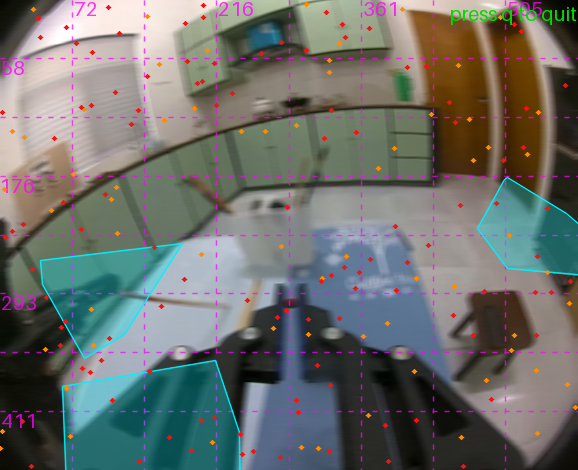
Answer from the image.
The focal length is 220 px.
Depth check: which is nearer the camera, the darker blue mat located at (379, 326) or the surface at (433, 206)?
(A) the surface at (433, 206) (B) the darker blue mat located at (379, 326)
B
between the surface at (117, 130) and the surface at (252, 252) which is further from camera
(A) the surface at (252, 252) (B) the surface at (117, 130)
B
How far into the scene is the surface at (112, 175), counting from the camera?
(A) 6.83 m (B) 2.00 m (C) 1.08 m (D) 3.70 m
C
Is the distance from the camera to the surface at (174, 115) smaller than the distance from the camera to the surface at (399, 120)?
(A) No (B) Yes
A
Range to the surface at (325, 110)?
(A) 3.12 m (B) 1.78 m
B
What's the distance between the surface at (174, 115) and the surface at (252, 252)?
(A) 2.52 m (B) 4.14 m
A
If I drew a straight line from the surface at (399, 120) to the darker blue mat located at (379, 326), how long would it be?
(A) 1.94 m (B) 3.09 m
A
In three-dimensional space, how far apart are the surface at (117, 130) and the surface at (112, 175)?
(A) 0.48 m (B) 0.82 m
B
